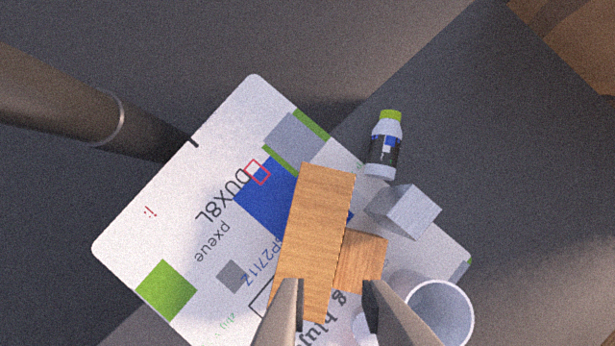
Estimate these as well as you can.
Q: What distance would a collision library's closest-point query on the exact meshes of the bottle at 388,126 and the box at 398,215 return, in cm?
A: 1.1
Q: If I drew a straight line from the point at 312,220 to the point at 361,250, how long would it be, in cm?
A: 9.0
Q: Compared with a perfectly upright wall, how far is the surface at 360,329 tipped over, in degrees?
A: 90
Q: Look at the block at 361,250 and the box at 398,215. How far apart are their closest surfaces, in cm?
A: 1.2
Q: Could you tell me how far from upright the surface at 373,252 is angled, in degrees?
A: 90
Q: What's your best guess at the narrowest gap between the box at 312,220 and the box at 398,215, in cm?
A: 3.8
